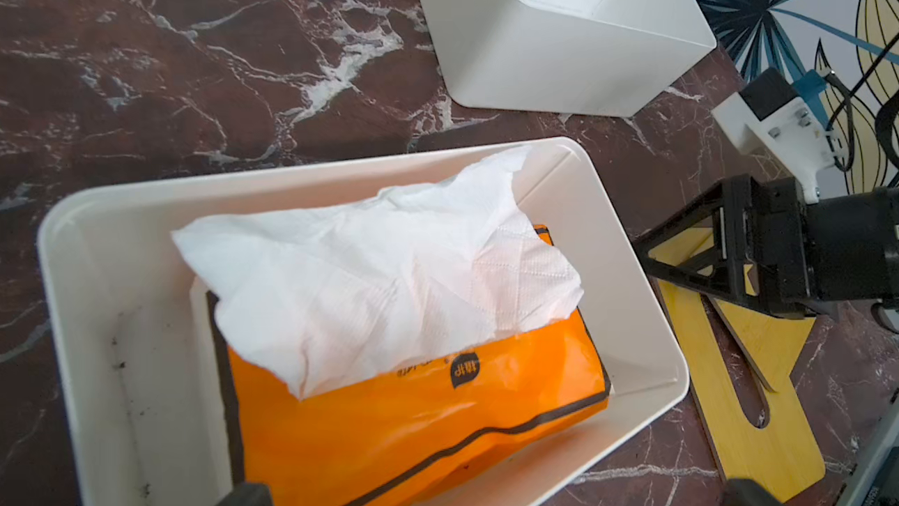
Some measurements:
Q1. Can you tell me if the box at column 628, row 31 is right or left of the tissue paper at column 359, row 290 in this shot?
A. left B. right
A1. B. right

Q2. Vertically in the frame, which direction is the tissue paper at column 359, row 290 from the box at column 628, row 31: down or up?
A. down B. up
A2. A. down

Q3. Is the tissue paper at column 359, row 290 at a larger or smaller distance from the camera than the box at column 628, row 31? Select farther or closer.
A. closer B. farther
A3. A. closer

